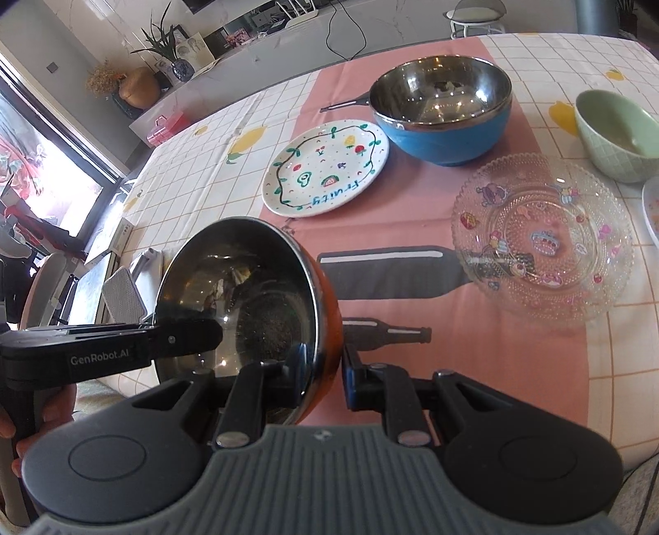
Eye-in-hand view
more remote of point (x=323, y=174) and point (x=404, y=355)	point (x=323, y=174)
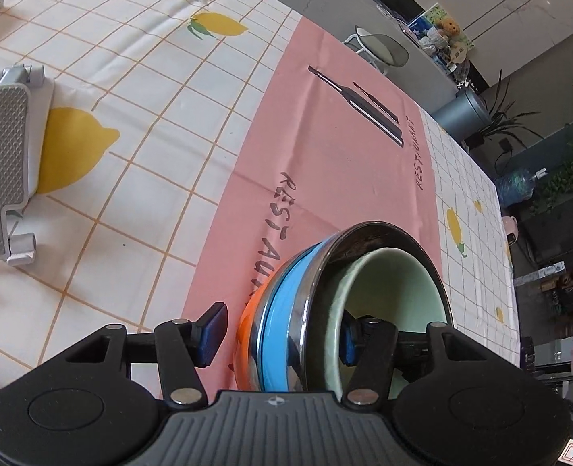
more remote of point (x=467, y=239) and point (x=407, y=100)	point (x=407, y=100)
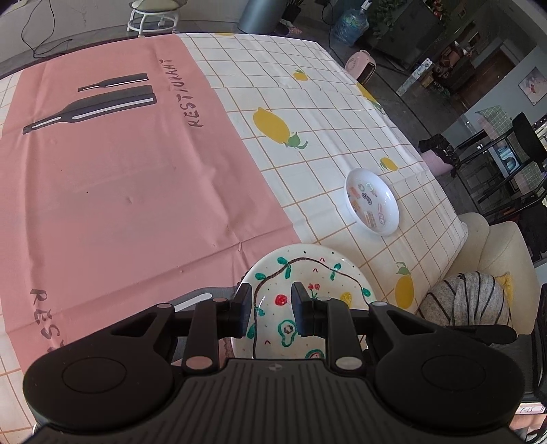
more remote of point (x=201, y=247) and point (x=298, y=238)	point (x=298, y=238)
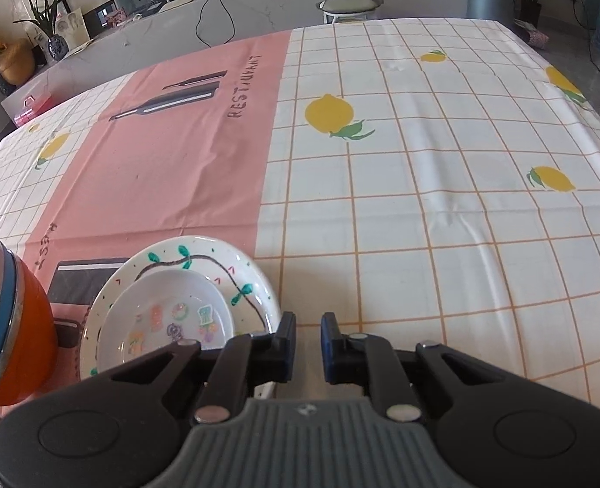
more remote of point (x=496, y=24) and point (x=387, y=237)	point (x=496, y=24)
